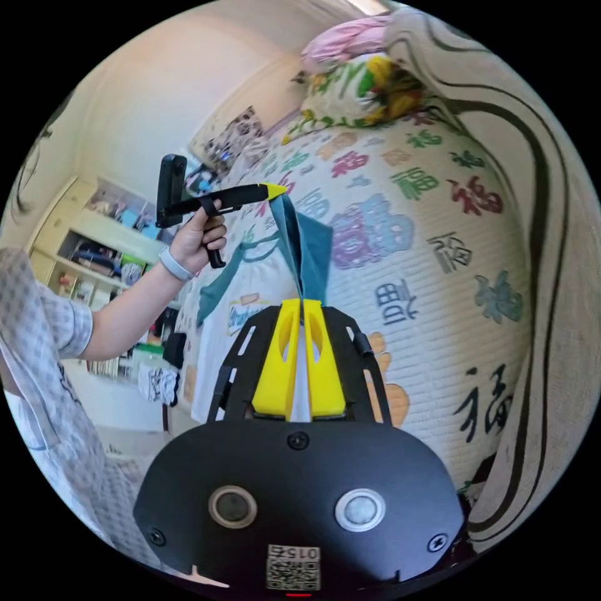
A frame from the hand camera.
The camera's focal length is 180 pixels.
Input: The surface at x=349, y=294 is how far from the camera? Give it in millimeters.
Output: 280 millimeters
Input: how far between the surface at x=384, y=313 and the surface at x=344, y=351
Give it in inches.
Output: 7.3 inches
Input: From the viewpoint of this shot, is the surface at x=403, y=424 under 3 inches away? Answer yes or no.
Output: no
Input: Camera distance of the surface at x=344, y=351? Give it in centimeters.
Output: 8.0 centimeters
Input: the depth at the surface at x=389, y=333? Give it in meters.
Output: 0.226 meters
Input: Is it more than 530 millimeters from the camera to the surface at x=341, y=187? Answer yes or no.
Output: no
